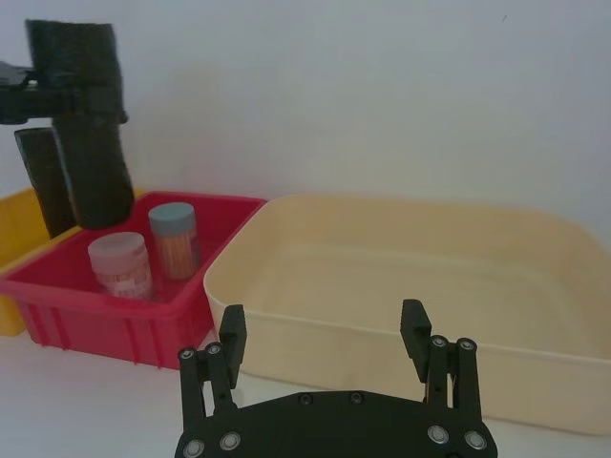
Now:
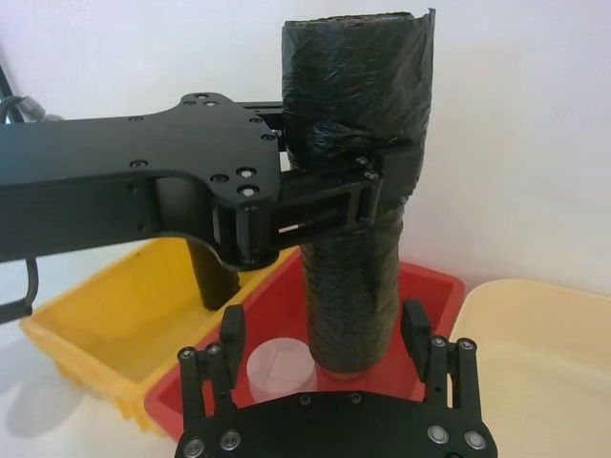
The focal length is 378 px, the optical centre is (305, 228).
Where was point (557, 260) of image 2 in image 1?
[325, 178]
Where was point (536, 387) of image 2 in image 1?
[319, 266]
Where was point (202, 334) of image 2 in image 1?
[51, 243]
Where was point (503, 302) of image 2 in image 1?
[295, 213]
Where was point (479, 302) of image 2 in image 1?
[278, 212]
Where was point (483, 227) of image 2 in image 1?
[277, 161]
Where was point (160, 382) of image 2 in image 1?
[10, 271]
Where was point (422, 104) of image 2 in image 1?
moved
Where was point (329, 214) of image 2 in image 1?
moved
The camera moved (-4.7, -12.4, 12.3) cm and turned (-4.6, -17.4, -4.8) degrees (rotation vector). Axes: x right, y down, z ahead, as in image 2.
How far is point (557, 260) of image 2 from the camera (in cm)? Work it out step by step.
Same point in image 1: (325, 178)
Lens distortion: small
Corrected for the turn = (325, 178) rotated by (4.6, 17.4, 4.8) degrees = (453, 149)
Disparity in y = 149 - 260 = -111 px
Pixels from centre = 149 - 228 = -79 px
Depth = (focal length * move down - pixels from centre * move ahead) / disparity = (378 * (-12.4) - (-79) * 12.3) / (-111) = (-4687.2 - (-971.7)) / (-111) = -3715.5 / (-111) = 33.5 cm
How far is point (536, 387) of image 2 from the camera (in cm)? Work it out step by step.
Same point in image 1: (319, 266)
Lens distortion: small
Corrected for the turn = (319, 266) rotated by (4.6, 17.4, 4.8) degrees = (436, 243)
Disparity in y = 243 - 387 = -144 px
Pixels from centre = 243 - 228 = 15 px
Depth = (focal length * move down - pixels from centre * move ahead) / disparity = (378 * (-12.4) - 15 * 12.3) / (-144) = (-4687.2 - 184.5) / (-144) = -4871.7 / (-144) = 33.8 cm
